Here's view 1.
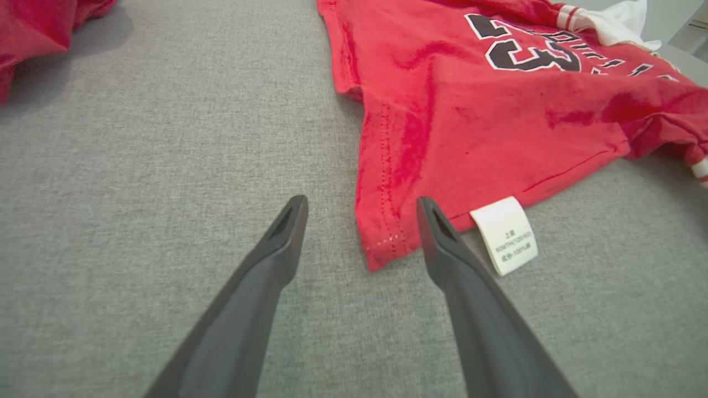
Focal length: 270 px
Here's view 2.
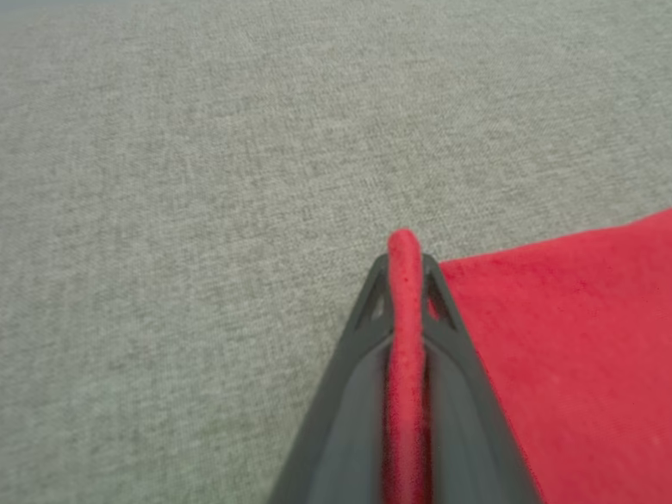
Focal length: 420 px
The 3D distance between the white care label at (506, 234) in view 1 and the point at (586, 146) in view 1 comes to 9 centimeters.
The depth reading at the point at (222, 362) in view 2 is 9 centimeters.
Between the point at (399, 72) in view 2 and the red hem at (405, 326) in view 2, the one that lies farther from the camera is the point at (399, 72) in view 2.
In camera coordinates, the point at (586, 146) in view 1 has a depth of 16 centimeters.
